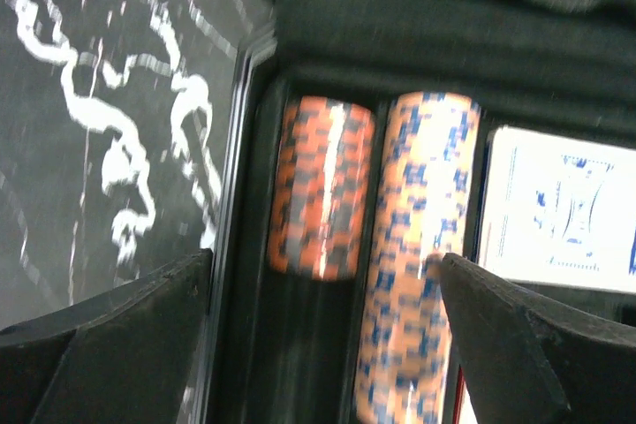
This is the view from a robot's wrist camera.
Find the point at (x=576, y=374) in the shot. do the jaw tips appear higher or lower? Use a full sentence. The jaw tips are higher in the shot.
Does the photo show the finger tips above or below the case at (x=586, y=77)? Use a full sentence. In the photo, the finger tips are below the case at (x=586, y=77).
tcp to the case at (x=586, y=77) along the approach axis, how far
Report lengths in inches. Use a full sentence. Moving straight along its axis, the tool tip reaches the level of the case at (x=586, y=77) after 2.1 inches.
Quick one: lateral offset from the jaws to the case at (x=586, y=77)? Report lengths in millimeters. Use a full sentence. Measured sideways from the fingers, the position of the case at (x=586, y=77) is 101 millimeters to the right.
